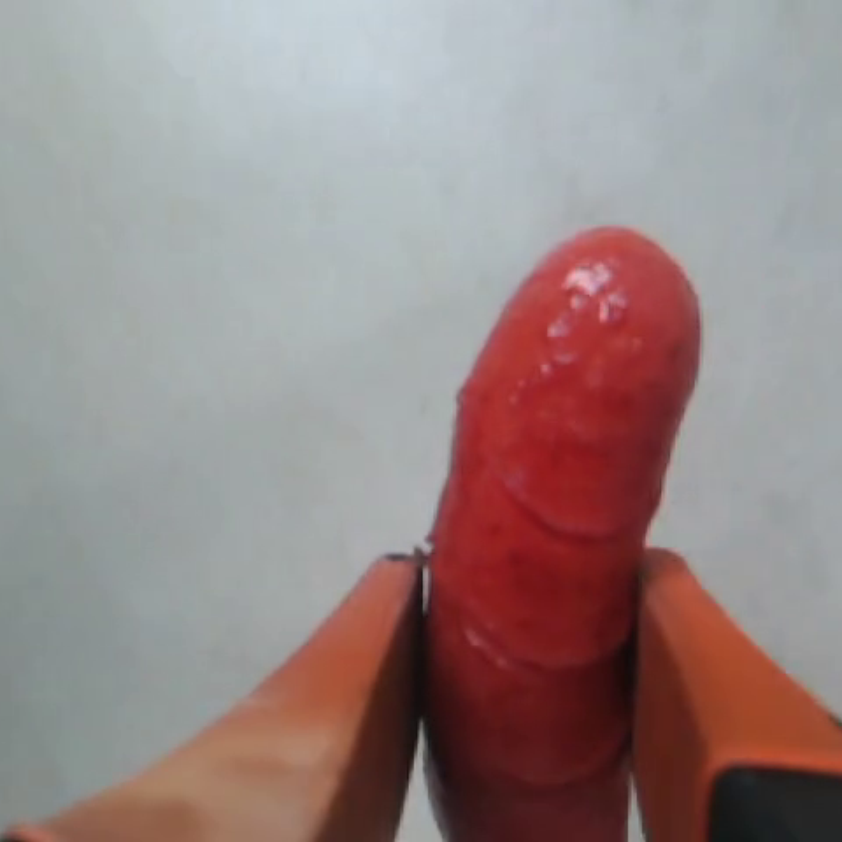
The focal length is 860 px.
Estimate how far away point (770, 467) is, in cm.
20.8
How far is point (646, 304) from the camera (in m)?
0.092
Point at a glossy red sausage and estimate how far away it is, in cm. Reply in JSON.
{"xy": [574, 395], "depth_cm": 9.1}
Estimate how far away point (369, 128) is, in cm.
21.8
